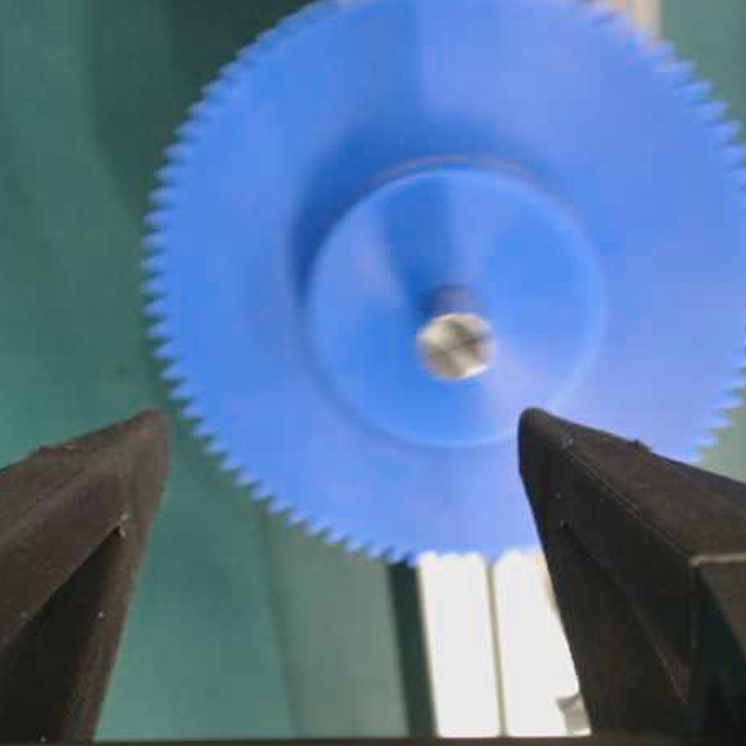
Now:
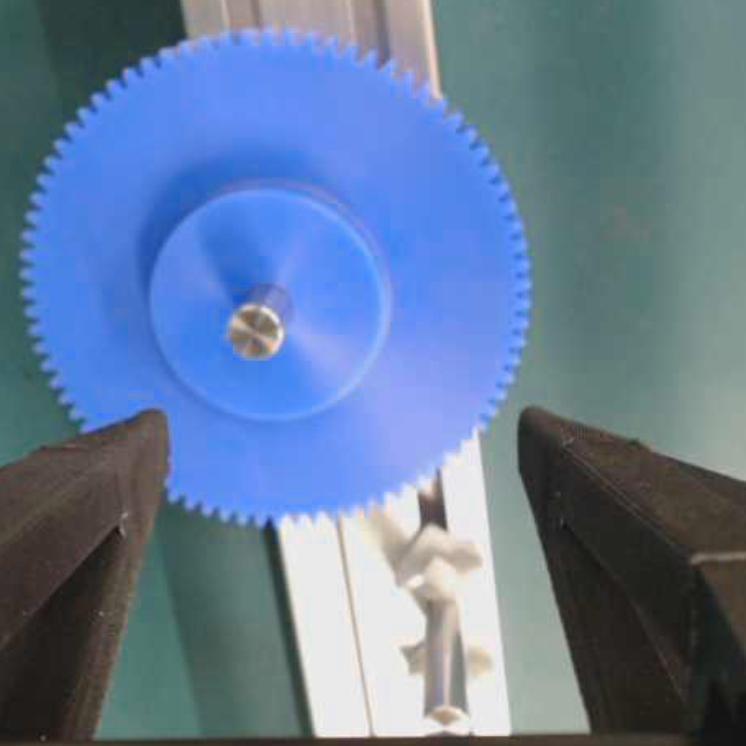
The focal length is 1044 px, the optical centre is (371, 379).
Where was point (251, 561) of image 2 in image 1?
[371, 590]
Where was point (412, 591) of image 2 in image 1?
hidden
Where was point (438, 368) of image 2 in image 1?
[646, 387]
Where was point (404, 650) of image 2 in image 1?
[556, 699]
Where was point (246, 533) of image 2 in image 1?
[367, 559]
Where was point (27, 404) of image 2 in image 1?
[121, 410]
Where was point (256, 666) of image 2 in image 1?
[369, 705]
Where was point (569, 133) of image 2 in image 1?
out of view
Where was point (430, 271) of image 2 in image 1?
[647, 271]
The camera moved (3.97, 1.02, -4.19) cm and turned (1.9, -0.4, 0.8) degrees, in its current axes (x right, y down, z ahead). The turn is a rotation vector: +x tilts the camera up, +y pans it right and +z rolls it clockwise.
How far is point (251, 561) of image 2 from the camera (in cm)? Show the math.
In image 1: (371, 590)
Lens distortion: small
Corrected for the turn = (371, 590) rotated by (-1.9, 0.4, -0.8) degrees = (382, 626)
Parallax in x = 382 - 251 = 131 px
Pixels from centre = 382 - 371 = 11 px
Depth = (focal length · move right - pixels from centre · move ahead) / parallax = (1044 · 3.97 - 11 · (-4.19)) / 131 = (4144.68 - (-46.09)) / 131 = 4190.77 / 131 = 32.0 cm
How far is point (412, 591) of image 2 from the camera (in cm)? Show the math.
In image 1: hidden, so can't triangulate
Depth ≈ 29.2 cm
